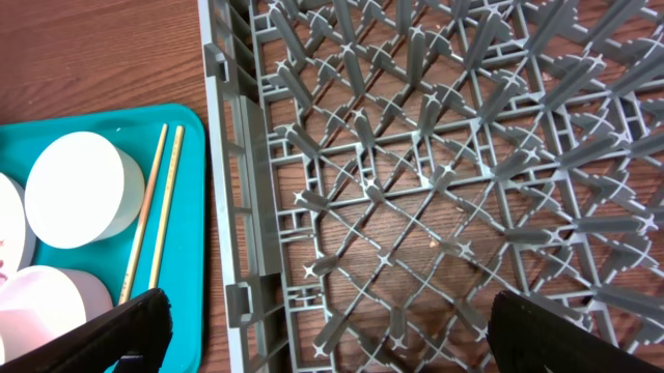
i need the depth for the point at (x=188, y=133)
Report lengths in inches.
About 14.8 inches from the camera.

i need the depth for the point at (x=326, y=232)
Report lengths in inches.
About 12.8 inches from the camera.

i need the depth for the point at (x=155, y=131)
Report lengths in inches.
About 15.2 inches from the camera.

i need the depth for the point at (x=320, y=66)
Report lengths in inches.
About 13.5 inches from the camera.

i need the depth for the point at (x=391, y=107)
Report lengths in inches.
About 12.3 inches from the camera.

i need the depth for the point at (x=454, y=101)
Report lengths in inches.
About 12.0 inches from the camera.

